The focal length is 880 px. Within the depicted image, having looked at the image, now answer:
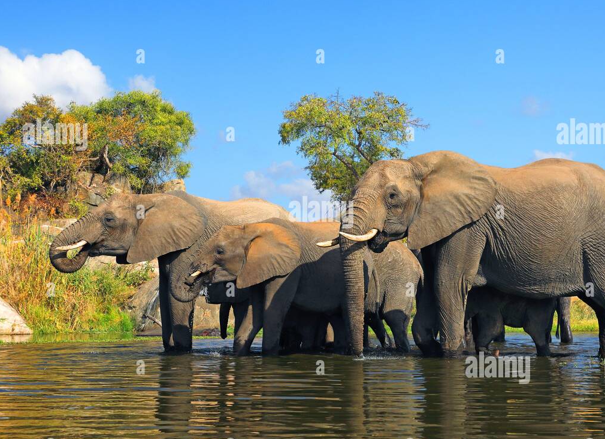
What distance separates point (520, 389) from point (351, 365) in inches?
135

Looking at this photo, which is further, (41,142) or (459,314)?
(41,142)

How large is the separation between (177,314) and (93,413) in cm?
722

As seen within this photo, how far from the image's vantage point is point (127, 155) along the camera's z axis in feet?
196

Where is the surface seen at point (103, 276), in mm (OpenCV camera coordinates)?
(-5855, 1684, 26066)

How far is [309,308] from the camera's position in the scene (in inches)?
588

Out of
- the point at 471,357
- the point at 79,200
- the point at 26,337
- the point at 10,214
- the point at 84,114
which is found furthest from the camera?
the point at 84,114

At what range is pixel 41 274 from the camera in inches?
924

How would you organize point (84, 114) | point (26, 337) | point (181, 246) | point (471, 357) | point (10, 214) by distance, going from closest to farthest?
point (471, 357)
point (181, 246)
point (26, 337)
point (10, 214)
point (84, 114)

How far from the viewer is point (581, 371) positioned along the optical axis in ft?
39.0

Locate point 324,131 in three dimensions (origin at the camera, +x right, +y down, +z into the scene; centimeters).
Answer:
(138, -552, 5572)

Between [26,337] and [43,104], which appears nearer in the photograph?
[26,337]

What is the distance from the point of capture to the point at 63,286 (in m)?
23.9

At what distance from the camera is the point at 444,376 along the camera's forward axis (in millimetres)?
10790

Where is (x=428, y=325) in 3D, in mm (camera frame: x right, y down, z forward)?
(1997, 1674, 13910)

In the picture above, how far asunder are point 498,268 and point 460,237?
2.55 feet

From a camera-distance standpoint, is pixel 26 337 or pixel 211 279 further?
pixel 26 337

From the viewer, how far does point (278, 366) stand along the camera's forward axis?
1253 cm

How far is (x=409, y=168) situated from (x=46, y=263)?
526 inches

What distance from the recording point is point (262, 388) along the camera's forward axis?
9.86m

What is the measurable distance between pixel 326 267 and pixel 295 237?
0.73 m

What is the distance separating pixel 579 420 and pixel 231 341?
13885mm

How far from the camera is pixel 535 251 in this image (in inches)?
513
